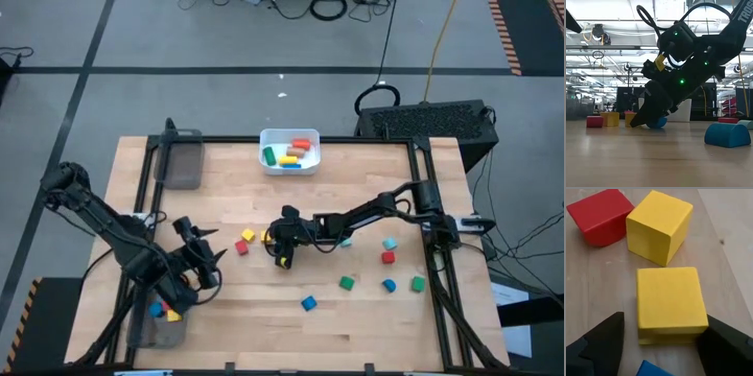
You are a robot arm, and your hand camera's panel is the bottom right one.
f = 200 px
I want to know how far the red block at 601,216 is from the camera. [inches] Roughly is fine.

approximately 5 inches

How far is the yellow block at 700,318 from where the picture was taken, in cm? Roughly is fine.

approximately 8 centimetres

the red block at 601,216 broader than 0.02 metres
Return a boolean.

true

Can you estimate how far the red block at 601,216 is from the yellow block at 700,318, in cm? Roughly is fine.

approximately 9 centimetres

